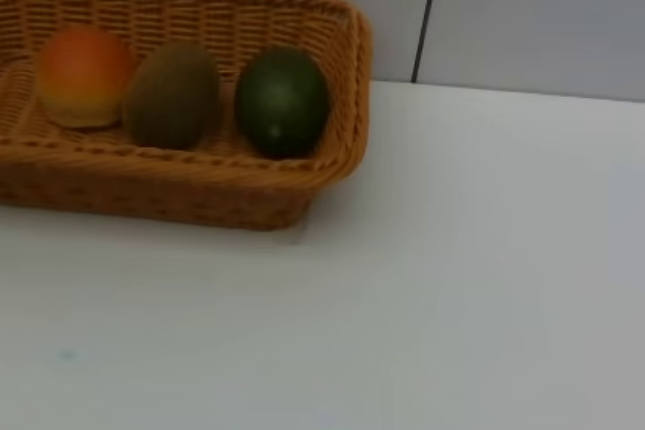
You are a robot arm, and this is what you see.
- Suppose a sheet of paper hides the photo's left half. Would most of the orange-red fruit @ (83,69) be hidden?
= yes
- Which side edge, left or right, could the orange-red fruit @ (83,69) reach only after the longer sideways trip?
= right
